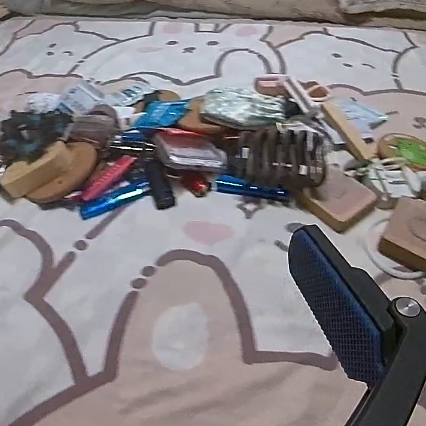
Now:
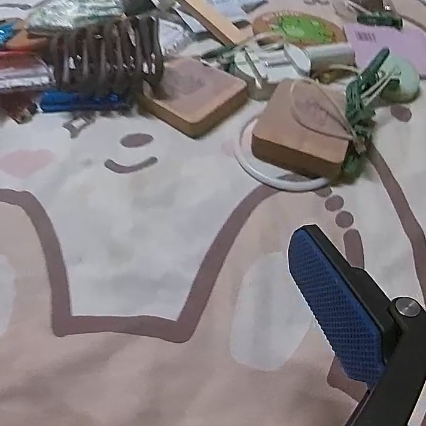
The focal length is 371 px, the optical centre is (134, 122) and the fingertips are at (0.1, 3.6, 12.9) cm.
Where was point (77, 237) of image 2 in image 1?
[258, 296]
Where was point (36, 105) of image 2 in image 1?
[211, 183]
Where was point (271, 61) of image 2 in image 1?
[393, 179]
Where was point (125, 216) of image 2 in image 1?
[293, 284]
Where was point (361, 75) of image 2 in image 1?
out of view
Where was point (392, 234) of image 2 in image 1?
out of view
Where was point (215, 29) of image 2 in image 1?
[351, 144]
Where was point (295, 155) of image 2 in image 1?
[407, 254]
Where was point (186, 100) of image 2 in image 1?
[335, 203]
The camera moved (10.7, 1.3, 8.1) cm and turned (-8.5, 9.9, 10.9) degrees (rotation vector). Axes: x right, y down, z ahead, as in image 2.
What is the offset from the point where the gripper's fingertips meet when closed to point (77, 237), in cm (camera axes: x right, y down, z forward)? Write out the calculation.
In image 1: (258, 296)
Lens distortion: too large to triangulate
Depth by eye ≈ 21.5 cm
Right of the camera ≈ -3.4 cm
Down from the camera ≈ 6.9 cm
Offset = (right, down, depth) − fingertips = (-3.4, 6.9, 21.5) − (0.1, 3.6, 12.9) = (-3.5, 3.3, 8.6) cm
Would closing now pinch that exact spot? no
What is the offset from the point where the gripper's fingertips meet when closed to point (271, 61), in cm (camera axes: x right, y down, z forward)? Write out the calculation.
In image 1: (393, 179)
Lens distortion: too large to triangulate
Depth by eye ≈ 28.7 cm
Right of the camera ≈ 11.3 cm
Down from the camera ≈ -5.0 cm
Offset = (right, down, depth) − fingertips = (11.3, -5.0, 28.7) − (0.1, 3.6, 12.9) = (11.2, -8.6, 15.8) cm
Would closing now pinch that exact spot? no
